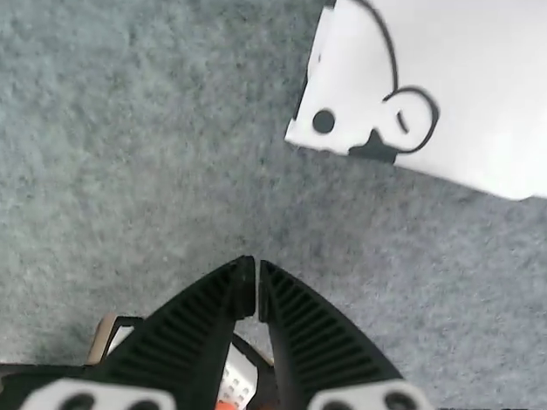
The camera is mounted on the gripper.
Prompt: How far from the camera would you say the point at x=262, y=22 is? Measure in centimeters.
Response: 16.9

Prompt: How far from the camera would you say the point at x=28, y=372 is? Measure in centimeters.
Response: 30.0

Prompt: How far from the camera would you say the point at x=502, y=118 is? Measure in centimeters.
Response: 16.6

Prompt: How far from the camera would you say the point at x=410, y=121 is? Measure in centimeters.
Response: 16.9

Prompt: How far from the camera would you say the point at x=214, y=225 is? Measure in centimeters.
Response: 22.1

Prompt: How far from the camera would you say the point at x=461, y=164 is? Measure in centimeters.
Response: 17.8

